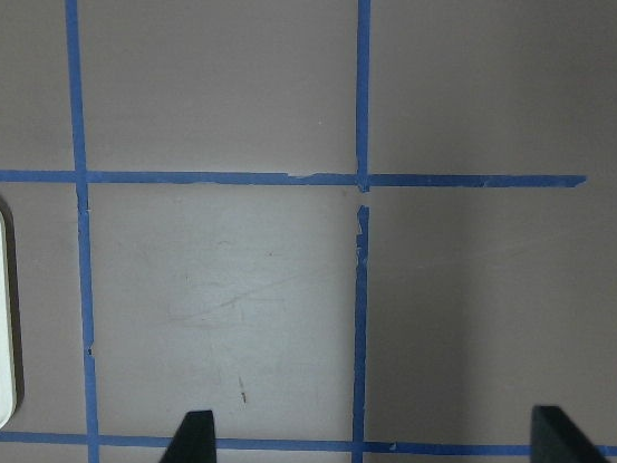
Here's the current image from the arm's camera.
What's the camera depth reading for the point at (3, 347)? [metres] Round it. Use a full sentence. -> The z-distance from the camera to the point at (3, 347) is 0.47 meters.
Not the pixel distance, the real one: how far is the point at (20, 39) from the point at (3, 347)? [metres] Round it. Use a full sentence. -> The distance from the point at (20, 39) to the point at (3, 347) is 0.27 meters.
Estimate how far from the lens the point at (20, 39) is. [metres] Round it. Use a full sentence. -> The camera is separated from the point at (20, 39) by 0.44 meters.
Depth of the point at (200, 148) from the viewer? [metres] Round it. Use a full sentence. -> Looking through the camera, the point at (200, 148) is about 0.44 meters away.
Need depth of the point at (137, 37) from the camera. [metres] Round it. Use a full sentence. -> The point at (137, 37) appears at a camera distance of 0.43 meters.
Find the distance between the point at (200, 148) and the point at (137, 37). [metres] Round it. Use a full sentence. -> The 3D distance between the point at (200, 148) and the point at (137, 37) comes to 0.10 meters.
